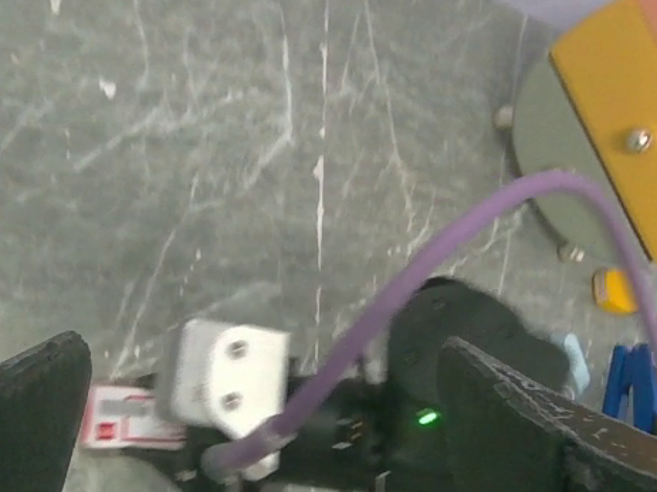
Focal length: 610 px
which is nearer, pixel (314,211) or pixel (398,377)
pixel (398,377)
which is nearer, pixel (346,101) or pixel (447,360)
pixel (447,360)
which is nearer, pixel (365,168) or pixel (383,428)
pixel (383,428)
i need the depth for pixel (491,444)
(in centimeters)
11.0
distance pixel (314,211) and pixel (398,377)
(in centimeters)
28.3
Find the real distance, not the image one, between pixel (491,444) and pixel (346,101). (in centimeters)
47.6
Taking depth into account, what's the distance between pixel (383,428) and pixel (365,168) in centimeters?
30.9
